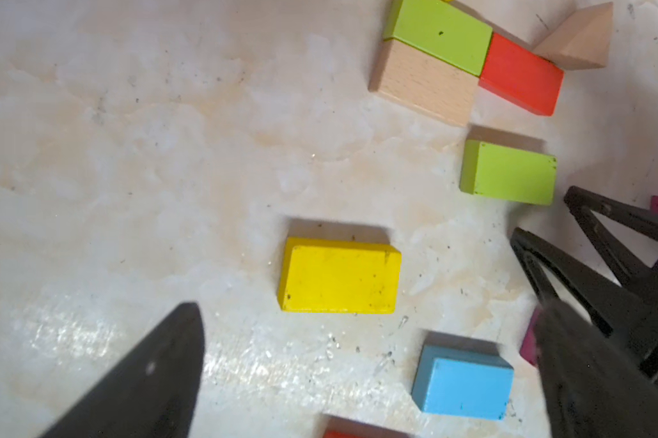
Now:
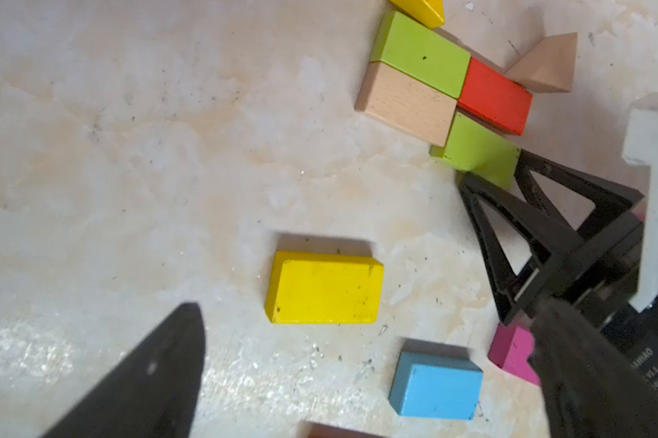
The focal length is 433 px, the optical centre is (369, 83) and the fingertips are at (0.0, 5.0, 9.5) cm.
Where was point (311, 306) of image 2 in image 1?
[324, 294]
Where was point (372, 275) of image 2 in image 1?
[388, 263]
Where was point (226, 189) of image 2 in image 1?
[233, 173]
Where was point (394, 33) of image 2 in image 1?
[407, 7]
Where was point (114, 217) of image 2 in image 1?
[121, 200]
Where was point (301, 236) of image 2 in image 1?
[313, 221]
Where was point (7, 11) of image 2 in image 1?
out of view
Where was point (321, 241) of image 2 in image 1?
[335, 227]
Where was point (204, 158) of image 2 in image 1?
[210, 140]
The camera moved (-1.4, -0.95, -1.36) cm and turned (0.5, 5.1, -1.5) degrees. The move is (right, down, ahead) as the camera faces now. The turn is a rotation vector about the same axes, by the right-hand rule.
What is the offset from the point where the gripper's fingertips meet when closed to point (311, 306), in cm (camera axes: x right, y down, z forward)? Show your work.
Match in image 1: (324, 294)
Lens distortion: small
Corrected for the turn = (324, 294) rotated by (-0.5, -5.1, 1.5) degrees = (279, 300)
Parallax in x = 279 - 311 = -32 px
Pixels from centre = 279 - 369 = -90 px
Depth = (focal length * move right - pixels from centre * move ahead) / parallax = (433 * (-1.4) - (-90) * (-1.36)) / (-32) = (-606.2 - 122.4) / (-32) = -728.6 / (-32) = 22.8 cm
Right of the camera ≈ -3.1 cm
Down from the camera ≈ 11.0 cm
From the fingertips = (right, down, depth) - fingertips = (-3.1, 11.0, 22.8) - (0.0, 5.0, 9.5) = (-3.1, 6.0, 13.3) cm
Is that point where the fingertips would close? no
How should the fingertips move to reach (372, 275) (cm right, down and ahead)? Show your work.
Match in image 1: (388, 263)
Lens distortion: small
Corrected for the turn = (388, 263) rotated by (-0.5, -5.1, 1.5) degrees = (345, 267)
Parallax in x = 345 - 372 = -27 px
Pixels from centre = 345 - 369 = -24 px
Depth = (focal length * move right - pixels from centre * move ahead) / parallax = (433 * (-1.4) - (-24) * (-1.36)) / (-27) = (-606.2 - 32.64) / (-27) = -638.84 / (-27) = 23.7 cm
Right of the camera ≈ 0.1 cm
Down from the camera ≈ 9.9 cm
From the fingertips = (right, down, depth) - fingertips = (0.1, 9.9, 23.7) - (0.0, 5.0, 9.5) = (0.1, 4.9, 14.2) cm
Is that point where the fingertips would close? no
